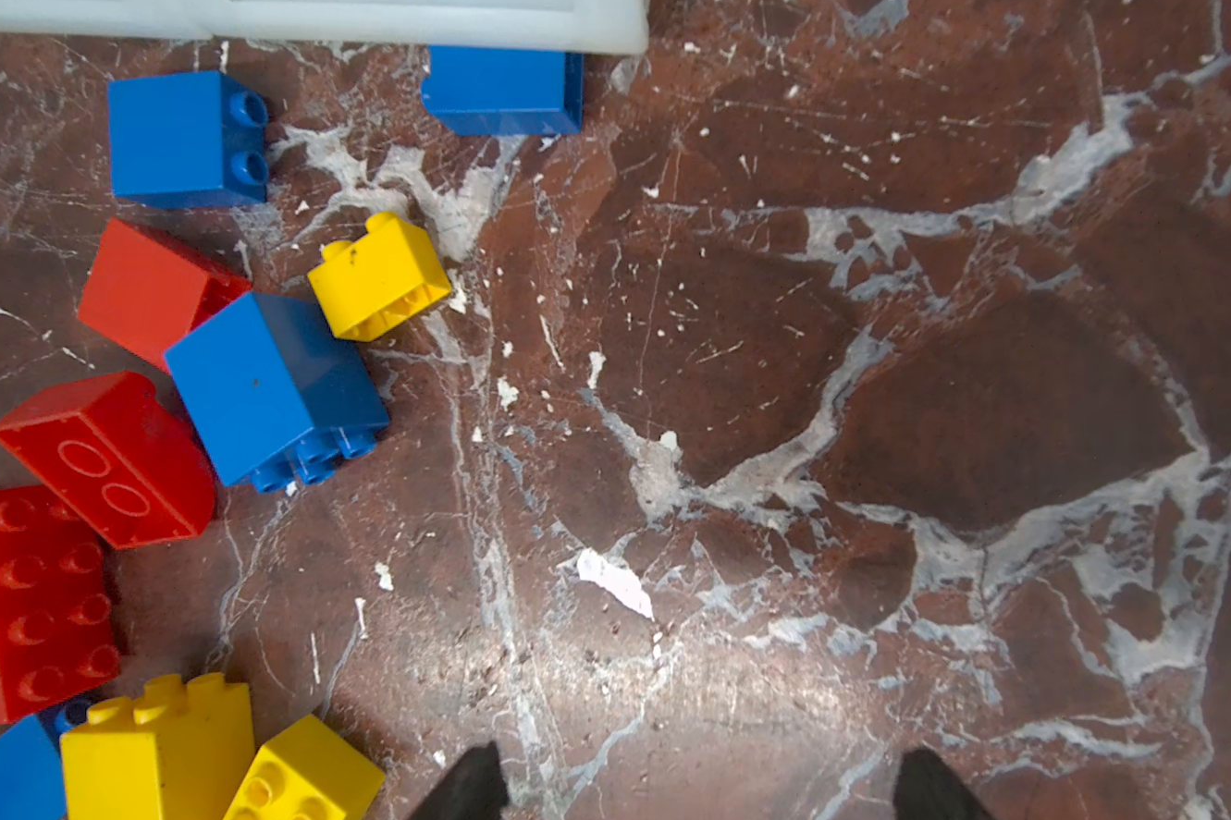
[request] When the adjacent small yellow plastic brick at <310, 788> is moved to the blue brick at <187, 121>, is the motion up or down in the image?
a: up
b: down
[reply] a
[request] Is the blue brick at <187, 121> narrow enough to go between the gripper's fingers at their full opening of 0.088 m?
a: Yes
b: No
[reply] a
